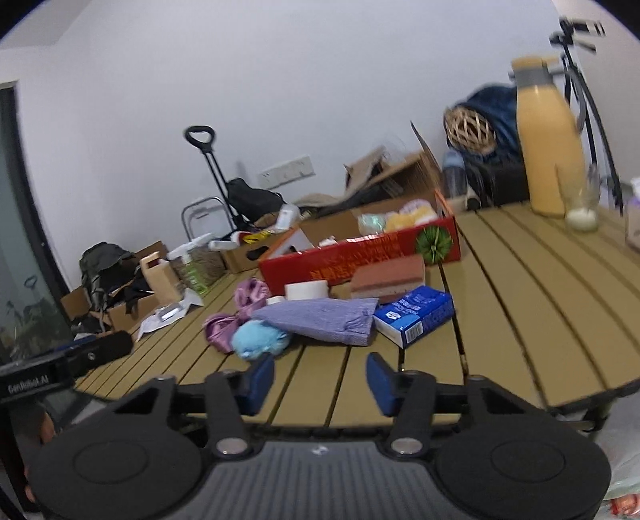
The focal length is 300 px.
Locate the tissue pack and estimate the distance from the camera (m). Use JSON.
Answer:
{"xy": [416, 316], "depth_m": 0.287}

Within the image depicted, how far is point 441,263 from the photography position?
420 millimetres

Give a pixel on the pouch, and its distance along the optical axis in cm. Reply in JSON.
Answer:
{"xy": [320, 318], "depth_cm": 33.0}

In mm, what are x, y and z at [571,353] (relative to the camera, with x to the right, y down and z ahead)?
(216, 56, 185)

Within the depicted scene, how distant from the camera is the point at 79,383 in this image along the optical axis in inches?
18.92

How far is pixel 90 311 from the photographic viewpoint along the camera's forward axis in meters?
1.213

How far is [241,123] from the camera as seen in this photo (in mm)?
1153

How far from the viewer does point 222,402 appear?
0.246ft

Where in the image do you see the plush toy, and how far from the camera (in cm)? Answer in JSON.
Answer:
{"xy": [258, 338], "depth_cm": 34.5}

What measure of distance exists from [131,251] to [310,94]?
141.3cm

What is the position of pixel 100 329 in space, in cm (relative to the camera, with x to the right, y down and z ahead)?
(-111.5, 20.1, 119.5)

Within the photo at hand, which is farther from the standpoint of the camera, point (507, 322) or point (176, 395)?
point (507, 322)

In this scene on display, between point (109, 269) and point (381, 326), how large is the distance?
164.8cm

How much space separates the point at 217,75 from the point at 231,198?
649 millimetres

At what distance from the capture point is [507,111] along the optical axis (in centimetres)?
72.2

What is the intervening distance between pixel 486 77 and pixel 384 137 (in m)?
0.526

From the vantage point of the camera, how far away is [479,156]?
850mm

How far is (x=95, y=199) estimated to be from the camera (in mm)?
1493

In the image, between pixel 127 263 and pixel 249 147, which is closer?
pixel 249 147
